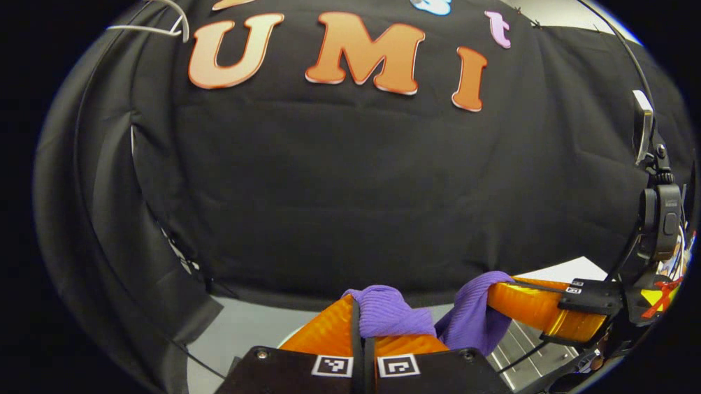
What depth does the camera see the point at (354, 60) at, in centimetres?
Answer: Around 53.4 centimetres.
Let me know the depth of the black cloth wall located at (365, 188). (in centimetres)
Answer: Depth: 69.6 centimetres.
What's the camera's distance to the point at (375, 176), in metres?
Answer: Approximately 0.684 metres.
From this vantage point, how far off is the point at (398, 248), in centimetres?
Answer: About 79.9 centimetres.
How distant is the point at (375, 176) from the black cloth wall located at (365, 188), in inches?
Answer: 2.1 inches or so.
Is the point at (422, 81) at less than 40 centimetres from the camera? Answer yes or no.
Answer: no
